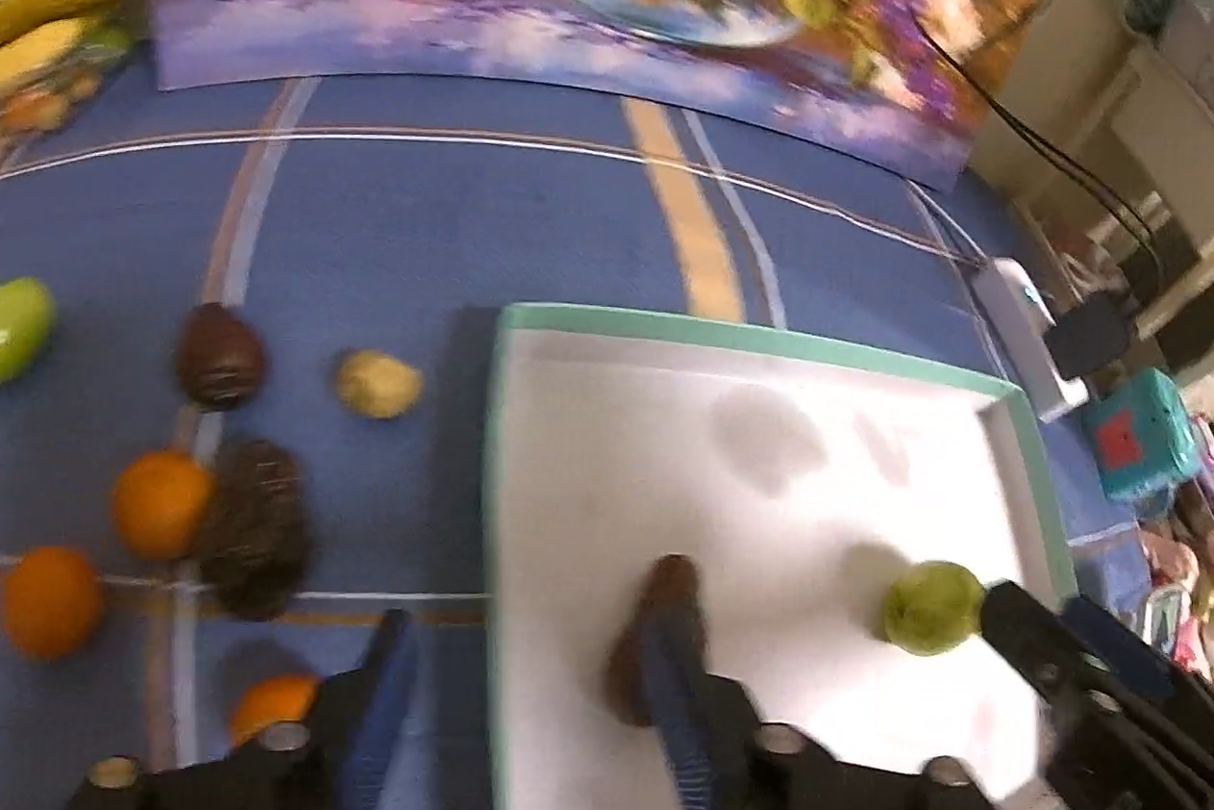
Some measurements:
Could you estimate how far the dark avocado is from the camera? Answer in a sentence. The dark avocado sits 17.6 centimetres from the camera.
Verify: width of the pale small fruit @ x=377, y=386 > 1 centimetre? yes
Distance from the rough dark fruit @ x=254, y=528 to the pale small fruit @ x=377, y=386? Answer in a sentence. The distance of the pale small fruit @ x=377, y=386 from the rough dark fruit @ x=254, y=528 is about 6.2 centimetres.
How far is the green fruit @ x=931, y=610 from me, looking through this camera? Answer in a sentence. In this image, the depth of the green fruit @ x=931, y=610 is roughly 17.6 centimetres.
